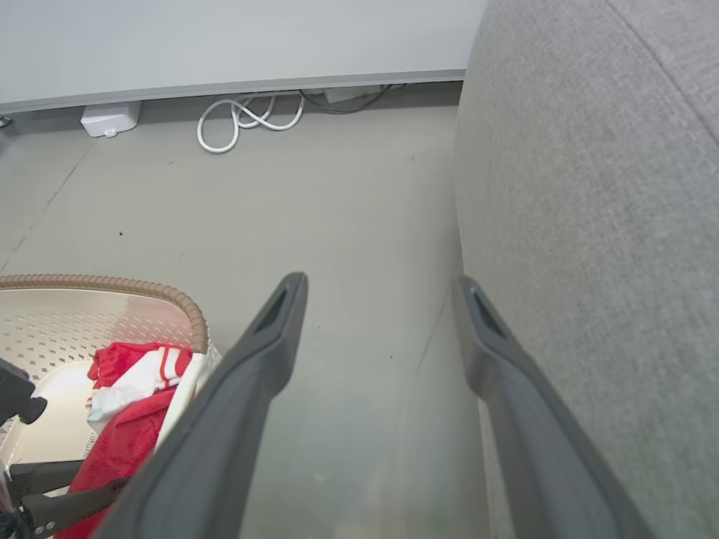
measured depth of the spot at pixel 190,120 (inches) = 28
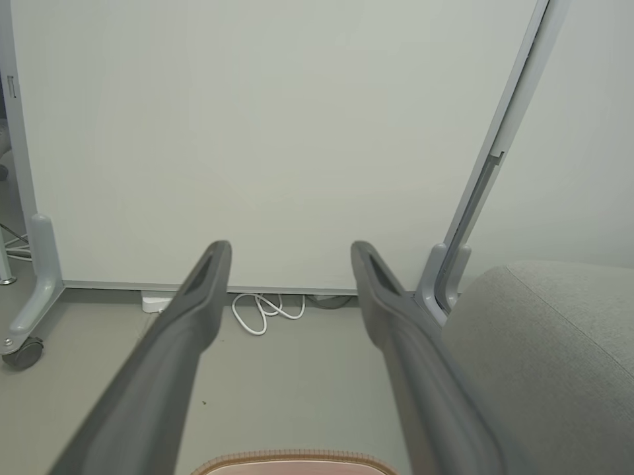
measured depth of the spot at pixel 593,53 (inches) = 28
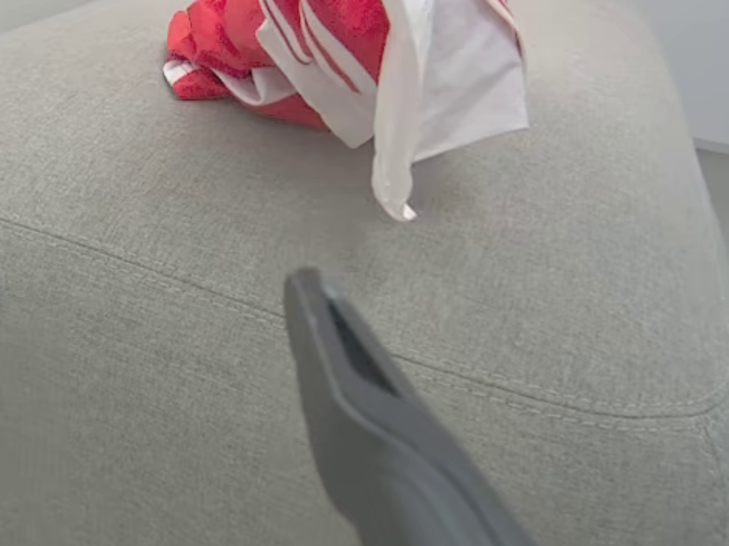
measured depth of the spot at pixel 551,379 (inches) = 13
